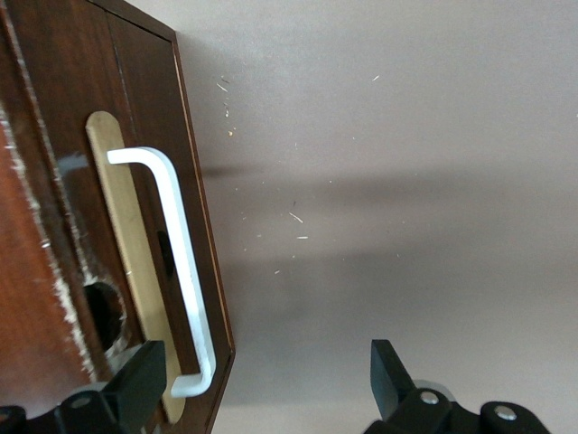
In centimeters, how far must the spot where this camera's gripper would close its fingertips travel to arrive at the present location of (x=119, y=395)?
6.8

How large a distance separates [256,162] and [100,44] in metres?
0.17

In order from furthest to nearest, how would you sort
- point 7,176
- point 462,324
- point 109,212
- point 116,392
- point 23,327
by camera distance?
point 462,324 → point 109,212 → point 23,327 → point 7,176 → point 116,392

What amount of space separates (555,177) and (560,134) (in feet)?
0.13

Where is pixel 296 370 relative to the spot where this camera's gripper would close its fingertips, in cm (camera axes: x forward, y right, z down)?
(25.2, 1.6, 11.6)

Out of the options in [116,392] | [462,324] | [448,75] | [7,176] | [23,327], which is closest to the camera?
[116,392]

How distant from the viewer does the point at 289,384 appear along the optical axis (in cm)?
42.3

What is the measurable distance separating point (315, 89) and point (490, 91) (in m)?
0.16

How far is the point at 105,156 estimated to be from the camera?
0.19 meters

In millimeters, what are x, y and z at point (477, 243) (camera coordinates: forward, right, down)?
(357, 190, 23)

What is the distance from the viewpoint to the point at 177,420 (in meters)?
0.24

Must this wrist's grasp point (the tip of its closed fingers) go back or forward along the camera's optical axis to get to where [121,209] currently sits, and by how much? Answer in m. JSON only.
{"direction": "forward", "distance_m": 0.032}

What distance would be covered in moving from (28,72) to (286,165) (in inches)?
8.90

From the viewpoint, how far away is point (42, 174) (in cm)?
14.8

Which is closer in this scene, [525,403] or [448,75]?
[448,75]

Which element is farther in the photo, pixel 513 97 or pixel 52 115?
pixel 513 97

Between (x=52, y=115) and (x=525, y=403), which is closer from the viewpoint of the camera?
(x=52, y=115)

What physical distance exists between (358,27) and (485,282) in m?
0.28

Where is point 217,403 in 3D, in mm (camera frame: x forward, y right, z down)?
(329, -71, 173)

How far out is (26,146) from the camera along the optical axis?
141 mm

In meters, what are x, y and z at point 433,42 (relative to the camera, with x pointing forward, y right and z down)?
(0.304, 0.124, -0.156)

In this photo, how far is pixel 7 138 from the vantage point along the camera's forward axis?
135 millimetres

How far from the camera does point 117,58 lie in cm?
21.7

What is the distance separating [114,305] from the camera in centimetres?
18.6

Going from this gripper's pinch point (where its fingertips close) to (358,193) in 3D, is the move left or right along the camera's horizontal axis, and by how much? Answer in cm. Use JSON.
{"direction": "right", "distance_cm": 7.6}

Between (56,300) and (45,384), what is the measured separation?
49 mm

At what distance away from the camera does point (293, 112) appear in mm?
328
